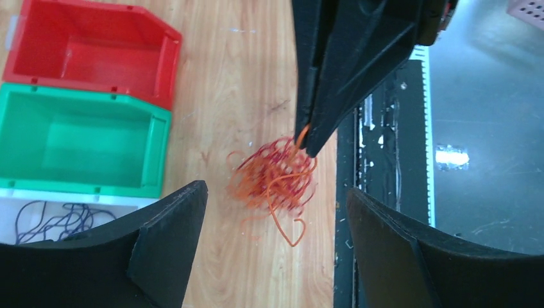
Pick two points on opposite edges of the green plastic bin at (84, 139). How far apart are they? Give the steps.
Real span ≈ 12.0 cm
Opposite edges: (78, 193), (86, 91)
Span in pixels = sqrt((86 - 78)^2 + (193 - 91)^2) = 102 px
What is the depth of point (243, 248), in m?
0.40
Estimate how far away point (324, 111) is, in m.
0.13
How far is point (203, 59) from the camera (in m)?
0.44
